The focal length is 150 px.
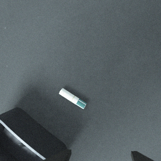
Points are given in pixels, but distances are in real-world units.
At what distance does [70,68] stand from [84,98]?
51 millimetres

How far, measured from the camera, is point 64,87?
232 mm

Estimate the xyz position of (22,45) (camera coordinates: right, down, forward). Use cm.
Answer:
(-10.2, -6.0, 23.9)

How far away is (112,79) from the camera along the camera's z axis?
0.22 m

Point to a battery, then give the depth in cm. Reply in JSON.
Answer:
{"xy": [72, 98], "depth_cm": 22.0}

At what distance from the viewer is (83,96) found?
0.23 m

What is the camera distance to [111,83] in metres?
0.22

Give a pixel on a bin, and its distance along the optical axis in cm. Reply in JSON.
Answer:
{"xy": [25, 131], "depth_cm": 20.1}

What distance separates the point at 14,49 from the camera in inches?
9.53

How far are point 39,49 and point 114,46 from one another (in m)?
0.12

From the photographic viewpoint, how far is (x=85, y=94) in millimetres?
227

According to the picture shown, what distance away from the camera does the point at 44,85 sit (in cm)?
23.7

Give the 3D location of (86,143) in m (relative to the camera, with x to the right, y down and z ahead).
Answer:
(0.008, 0.106, 0.233)

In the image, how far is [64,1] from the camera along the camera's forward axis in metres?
0.22
